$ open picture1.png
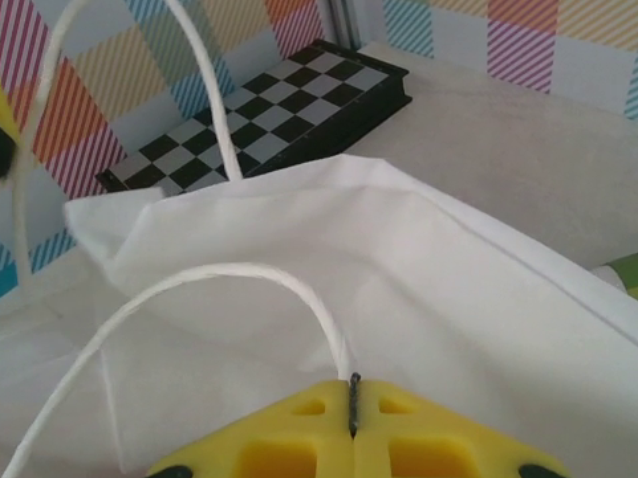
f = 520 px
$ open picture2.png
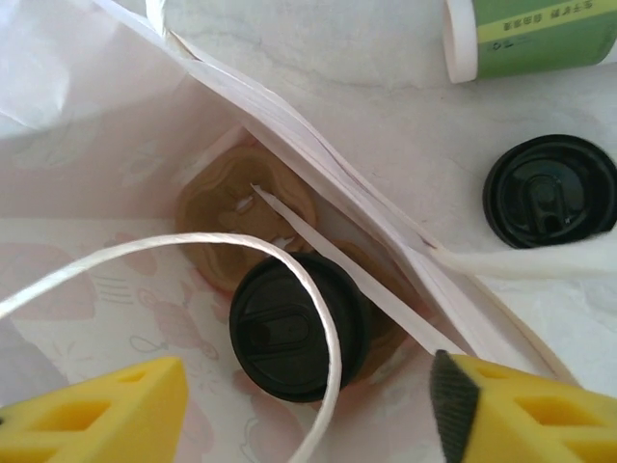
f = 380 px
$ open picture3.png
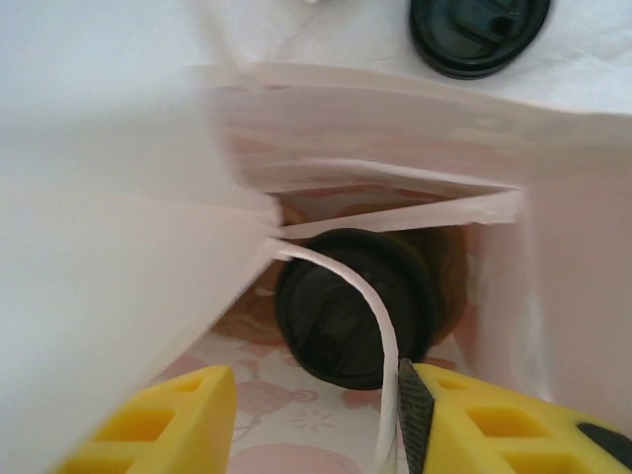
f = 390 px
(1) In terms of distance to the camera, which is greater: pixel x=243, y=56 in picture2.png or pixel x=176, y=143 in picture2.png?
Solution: pixel x=243, y=56 in picture2.png
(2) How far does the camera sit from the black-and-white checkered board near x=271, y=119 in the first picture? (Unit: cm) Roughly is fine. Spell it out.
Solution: sixty-two centimetres
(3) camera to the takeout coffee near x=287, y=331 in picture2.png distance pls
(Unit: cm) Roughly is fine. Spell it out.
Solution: twenty-two centimetres
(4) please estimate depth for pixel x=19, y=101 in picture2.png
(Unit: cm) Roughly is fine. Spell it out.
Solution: fourteen centimetres
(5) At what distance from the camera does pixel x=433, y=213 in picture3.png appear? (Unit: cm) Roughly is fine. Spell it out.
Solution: twenty-one centimetres
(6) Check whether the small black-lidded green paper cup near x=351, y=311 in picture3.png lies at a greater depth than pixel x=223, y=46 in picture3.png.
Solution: no
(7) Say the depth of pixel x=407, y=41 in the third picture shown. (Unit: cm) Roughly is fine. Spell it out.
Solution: thirty centimetres
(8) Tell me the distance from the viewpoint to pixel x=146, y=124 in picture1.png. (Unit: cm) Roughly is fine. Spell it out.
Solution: sixty-seven centimetres
